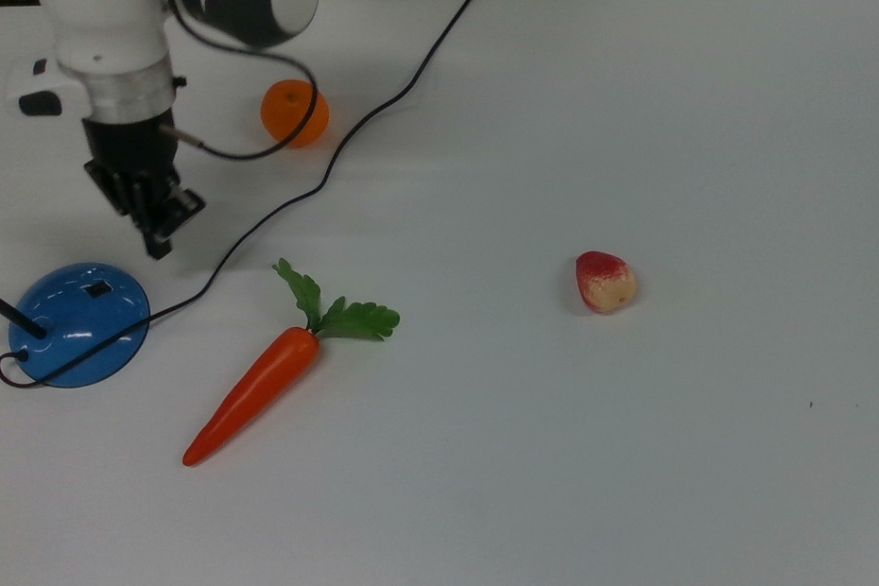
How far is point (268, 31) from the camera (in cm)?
68.8
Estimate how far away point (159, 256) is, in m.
0.850
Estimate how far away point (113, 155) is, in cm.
72.9
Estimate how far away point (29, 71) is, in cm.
68.8
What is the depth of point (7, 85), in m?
0.680
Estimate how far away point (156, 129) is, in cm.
73.8
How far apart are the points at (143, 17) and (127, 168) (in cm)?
14.3
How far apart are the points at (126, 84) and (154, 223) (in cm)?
17.2
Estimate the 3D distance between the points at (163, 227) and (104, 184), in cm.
7.1
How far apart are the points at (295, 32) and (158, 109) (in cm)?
13.3
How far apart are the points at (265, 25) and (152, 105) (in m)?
0.120
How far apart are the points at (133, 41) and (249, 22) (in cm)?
9.0
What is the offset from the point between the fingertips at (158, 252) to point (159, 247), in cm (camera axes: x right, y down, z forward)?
0.9, -0.4, -2.0
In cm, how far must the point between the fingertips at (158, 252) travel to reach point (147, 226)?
5.1
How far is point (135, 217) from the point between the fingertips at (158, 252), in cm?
5.4
